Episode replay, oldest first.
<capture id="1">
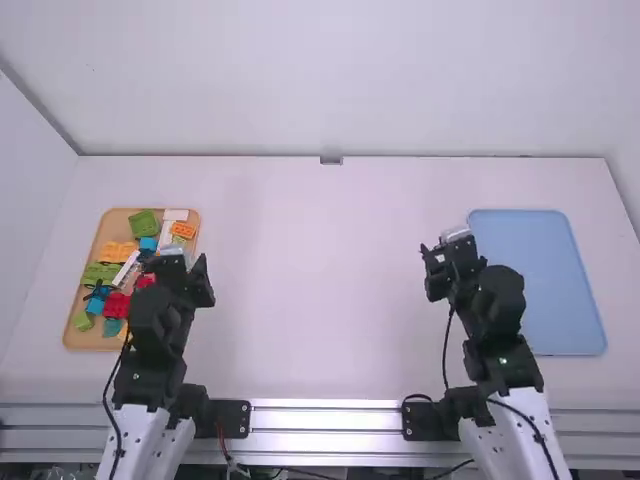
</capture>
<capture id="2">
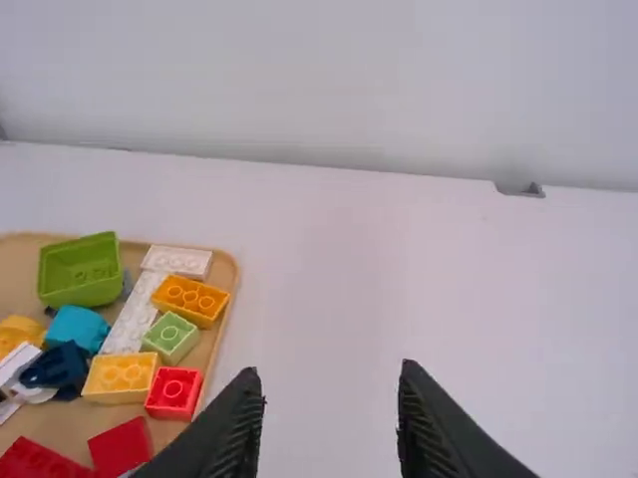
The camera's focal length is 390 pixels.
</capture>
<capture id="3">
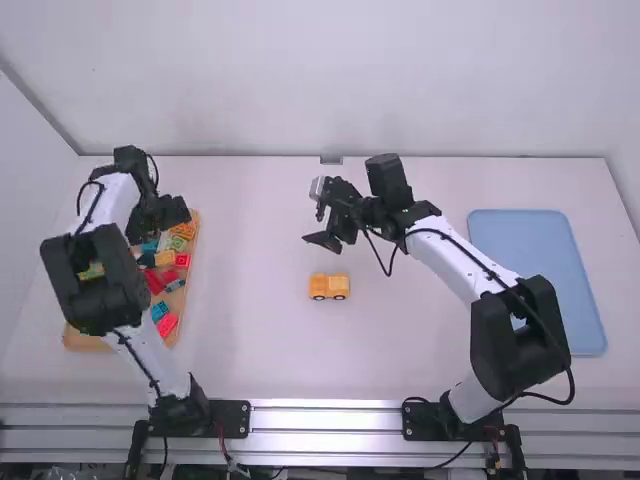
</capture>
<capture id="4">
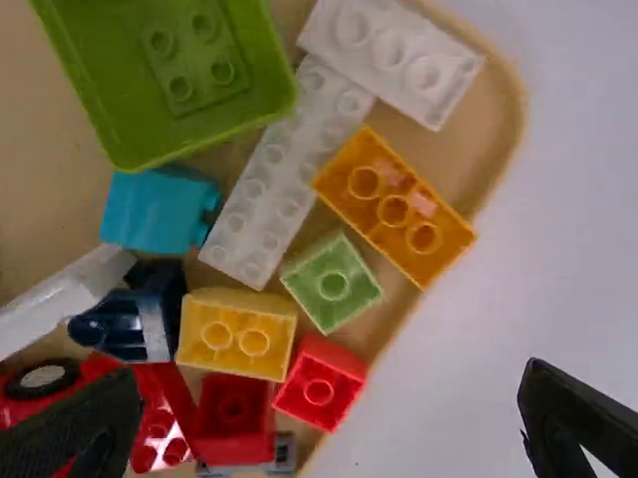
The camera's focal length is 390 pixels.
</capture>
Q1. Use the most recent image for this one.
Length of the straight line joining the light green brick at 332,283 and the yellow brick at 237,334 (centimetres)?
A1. They're about 4.6 centimeters apart.

